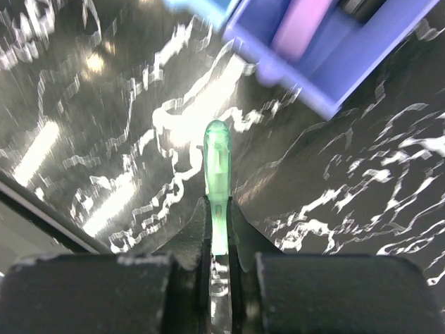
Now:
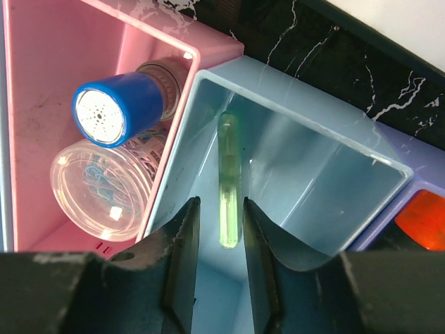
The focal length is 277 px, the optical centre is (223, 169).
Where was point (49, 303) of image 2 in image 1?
on the gripper
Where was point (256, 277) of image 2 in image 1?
on the gripper
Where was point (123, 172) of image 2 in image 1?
out of view
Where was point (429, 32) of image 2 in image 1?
out of view
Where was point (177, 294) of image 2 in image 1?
on the gripper
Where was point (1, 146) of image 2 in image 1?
out of view
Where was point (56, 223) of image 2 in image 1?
out of view
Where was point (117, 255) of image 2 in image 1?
on the gripper
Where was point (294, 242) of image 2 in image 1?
on the gripper
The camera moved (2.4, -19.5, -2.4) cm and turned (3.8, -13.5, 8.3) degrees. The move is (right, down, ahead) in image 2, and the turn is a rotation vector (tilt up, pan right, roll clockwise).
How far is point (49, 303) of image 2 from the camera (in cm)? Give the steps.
Same point in image 1: it moves with the camera, so can't triangulate
Depth by eye ≈ 3.0 cm
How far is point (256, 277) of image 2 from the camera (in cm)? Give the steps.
Same point in image 1: it moves with the camera, so can't triangulate
Depth by eye ≈ 9.3 cm
